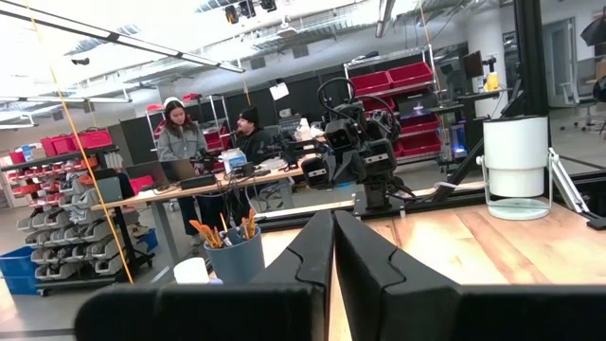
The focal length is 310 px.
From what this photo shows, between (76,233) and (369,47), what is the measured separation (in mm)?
4501

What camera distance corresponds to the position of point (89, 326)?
0.036 metres

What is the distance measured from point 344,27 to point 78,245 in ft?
14.256

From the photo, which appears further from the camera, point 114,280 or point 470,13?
point 470,13

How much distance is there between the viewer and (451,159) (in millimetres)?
3944

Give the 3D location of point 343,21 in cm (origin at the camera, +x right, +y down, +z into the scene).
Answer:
(57.0, -229.6, 461.5)

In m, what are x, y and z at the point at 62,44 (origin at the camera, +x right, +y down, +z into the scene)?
(-3.281, -1.733, 4.102)

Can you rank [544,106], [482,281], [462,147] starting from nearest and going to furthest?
1. [482,281]
2. [544,106]
3. [462,147]

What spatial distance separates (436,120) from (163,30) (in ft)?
12.323

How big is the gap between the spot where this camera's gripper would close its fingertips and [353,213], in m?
0.675

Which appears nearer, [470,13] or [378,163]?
[378,163]

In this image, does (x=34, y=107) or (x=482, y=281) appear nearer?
(x=482, y=281)

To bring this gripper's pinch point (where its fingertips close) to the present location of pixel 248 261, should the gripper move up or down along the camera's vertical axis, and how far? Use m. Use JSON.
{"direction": "down", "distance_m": 0.106}

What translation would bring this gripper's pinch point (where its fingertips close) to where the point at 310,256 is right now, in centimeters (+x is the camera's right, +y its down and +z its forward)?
(-0.9, 0.0, -3.9)

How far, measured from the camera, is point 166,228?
2787mm

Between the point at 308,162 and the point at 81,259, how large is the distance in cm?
288.0

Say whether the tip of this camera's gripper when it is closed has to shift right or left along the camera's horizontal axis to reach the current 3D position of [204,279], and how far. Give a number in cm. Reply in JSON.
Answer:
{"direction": "left", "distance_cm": 10.5}

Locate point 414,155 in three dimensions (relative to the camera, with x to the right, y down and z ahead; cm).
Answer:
(148.1, -23.7, 417.4)

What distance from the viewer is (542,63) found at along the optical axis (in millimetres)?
617

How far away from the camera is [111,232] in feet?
8.786

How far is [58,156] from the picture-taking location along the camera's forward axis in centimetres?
249.7

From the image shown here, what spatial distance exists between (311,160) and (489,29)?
5.297 meters

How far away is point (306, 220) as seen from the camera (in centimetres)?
80.6

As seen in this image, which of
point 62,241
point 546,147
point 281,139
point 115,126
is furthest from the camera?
point 115,126

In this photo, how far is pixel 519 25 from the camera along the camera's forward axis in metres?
0.622

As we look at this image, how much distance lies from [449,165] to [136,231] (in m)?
3.724

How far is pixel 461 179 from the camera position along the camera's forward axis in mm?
700
